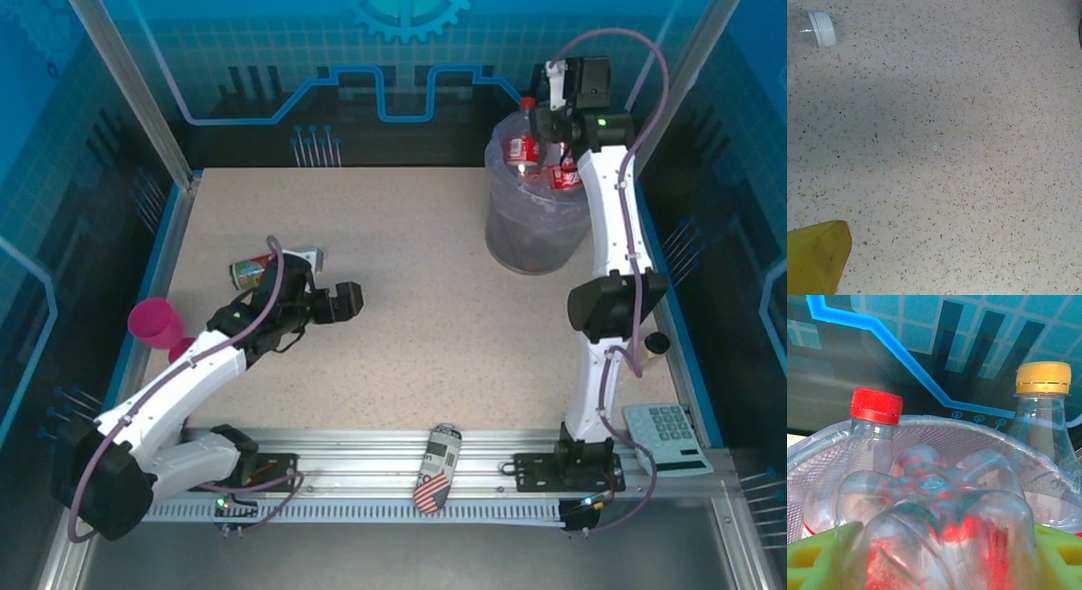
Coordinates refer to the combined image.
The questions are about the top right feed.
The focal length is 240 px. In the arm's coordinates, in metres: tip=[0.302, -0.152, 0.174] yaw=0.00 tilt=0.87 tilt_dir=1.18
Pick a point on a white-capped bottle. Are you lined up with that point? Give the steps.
White-capped bottle: pixel (792, 31)
Spot straight below the gripper: (900, 227)
Error right in the picture ≈ -0.127 m
Error up in the picture ≈ 0.191 m
Picture right, in the arm's axes = (cos(yaw), sin(yaw)) = (cos(0.00), sin(0.00)) = (1.000, 0.000)
Picture up, in the arm's axes = (-sin(yaw), cos(yaw)) = (0.000, 1.000)
Move = error right · picture right + error up · picture up = -0.127 · (1.000, 0.000) + 0.191 · (0.000, 1.000) = (-0.127, 0.191) m
New position = tip + move = (0.302, -0.152) + (-0.127, 0.191) = (0.175, 0.039) m
Distance to move = √((-0.127)² + 0.191²) = 0.229 m
Lined up (within 0.02 m)? 0.229 ≥ 0.02, so no
